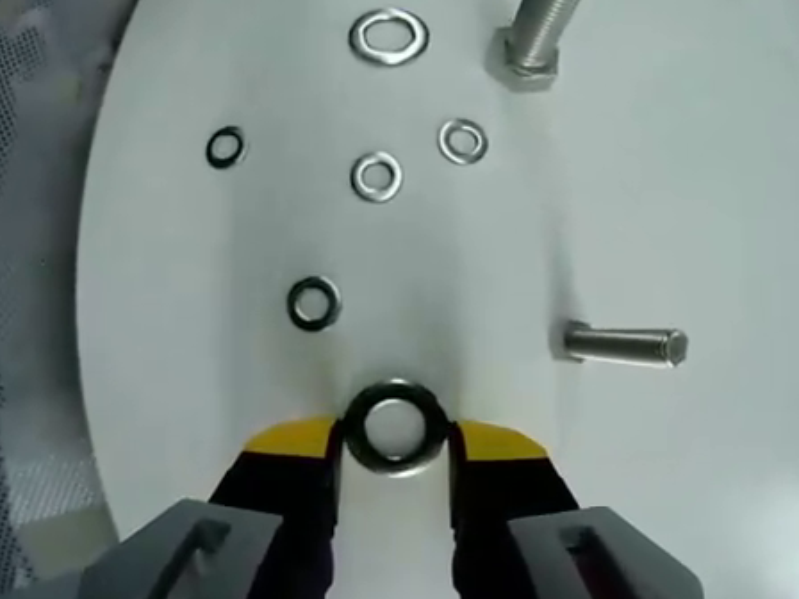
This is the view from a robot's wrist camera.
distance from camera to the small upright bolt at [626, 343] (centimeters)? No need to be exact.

I'd say 9 centimeters.

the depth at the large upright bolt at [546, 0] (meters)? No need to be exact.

Roughly 0.10 meters.

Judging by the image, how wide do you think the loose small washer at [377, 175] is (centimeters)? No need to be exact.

Somewhere near 2 centimeters.

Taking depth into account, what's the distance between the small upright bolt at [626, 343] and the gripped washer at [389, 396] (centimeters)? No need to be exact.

The distance is about 8 centimeters.

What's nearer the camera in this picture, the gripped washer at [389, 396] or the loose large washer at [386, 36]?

The nearer one is the gripped washer.

